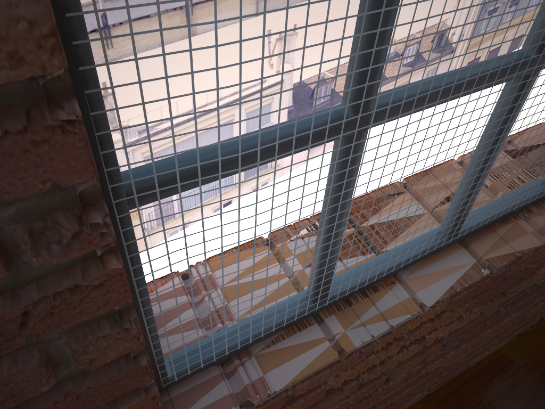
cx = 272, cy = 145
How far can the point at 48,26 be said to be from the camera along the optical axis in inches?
8.6

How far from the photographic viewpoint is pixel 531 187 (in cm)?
102

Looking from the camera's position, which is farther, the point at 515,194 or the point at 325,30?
the point at 515,194

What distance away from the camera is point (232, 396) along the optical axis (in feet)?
2.28

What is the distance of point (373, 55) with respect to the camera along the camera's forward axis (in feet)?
1.54

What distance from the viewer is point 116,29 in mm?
4058

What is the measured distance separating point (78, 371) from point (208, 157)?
0.23 m

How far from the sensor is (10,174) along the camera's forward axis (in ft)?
0.84

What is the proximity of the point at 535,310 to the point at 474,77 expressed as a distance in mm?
1160

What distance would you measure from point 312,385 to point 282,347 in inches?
3.5

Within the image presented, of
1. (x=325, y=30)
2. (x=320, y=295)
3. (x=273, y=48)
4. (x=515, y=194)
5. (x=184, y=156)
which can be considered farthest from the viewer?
(x=273, y=48)

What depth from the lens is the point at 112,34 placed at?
4.06 m

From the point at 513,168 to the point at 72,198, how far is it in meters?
1.05

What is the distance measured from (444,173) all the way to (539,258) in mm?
259

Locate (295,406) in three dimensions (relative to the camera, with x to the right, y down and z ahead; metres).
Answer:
(0.04, 0.44, 0.79)

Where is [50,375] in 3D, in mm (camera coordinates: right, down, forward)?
(-190, 197, 401)

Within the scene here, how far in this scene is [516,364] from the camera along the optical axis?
4.76 ft

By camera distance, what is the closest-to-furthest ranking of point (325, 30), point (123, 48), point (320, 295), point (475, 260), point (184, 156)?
1. point (325, 30)
2. point (184, 156)
3. point (320, 295)
4. point (475, 260)
5. point (123, 48)

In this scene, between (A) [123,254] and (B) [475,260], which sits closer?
(A) [123,254]

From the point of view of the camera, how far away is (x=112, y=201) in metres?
0.40

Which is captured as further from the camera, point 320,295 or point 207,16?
point 207,16

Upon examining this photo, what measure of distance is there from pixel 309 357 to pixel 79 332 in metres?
0.45

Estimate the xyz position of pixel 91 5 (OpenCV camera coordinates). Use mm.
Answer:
(-1470, -1138, 3809)
